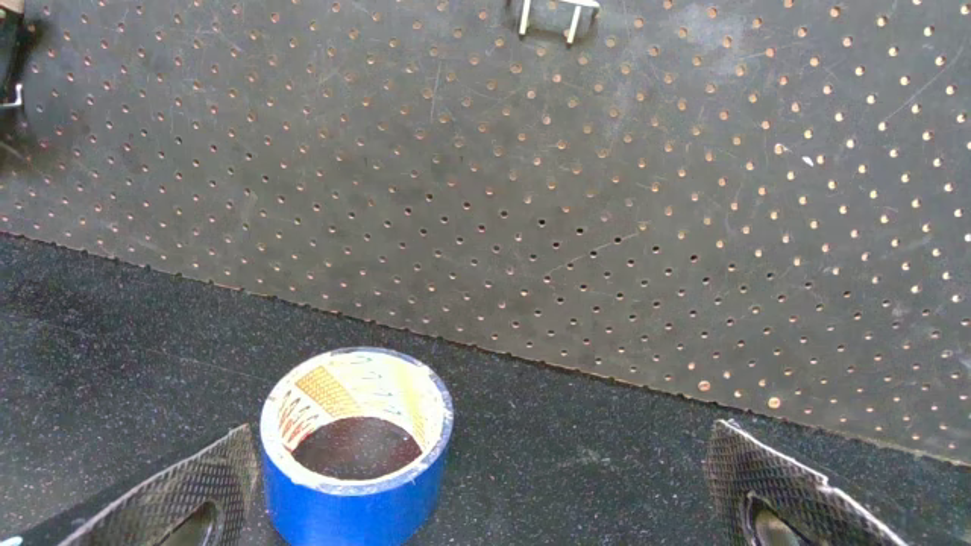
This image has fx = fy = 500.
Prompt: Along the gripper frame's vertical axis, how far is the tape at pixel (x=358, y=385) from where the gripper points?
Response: 107 mm down.

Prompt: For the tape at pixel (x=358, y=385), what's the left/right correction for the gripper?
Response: 71 mm to the left.

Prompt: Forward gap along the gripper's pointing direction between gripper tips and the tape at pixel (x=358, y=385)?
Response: 137 mm.

